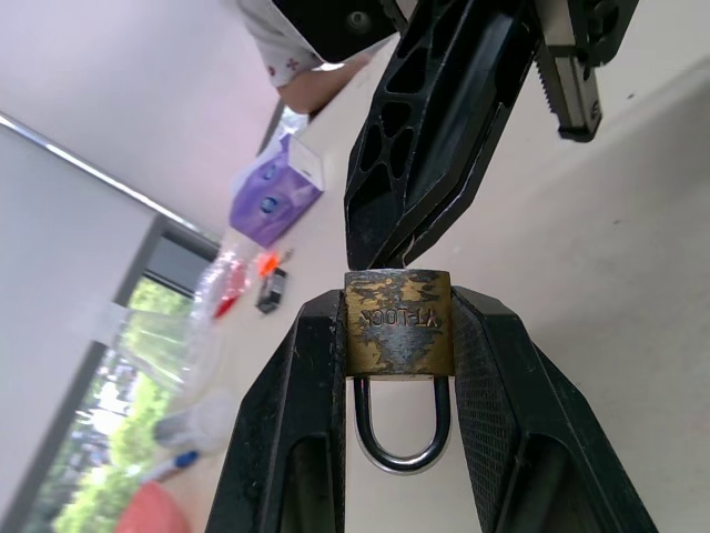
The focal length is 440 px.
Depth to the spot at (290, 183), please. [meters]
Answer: around 0.521 m
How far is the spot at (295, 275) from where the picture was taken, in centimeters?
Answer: around 47.3 cm
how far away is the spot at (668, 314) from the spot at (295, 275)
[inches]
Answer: around 14.0 in
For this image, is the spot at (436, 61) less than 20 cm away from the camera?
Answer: yes
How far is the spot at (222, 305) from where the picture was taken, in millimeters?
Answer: around 571 mm
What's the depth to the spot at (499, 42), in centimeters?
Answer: around 9.7 cm
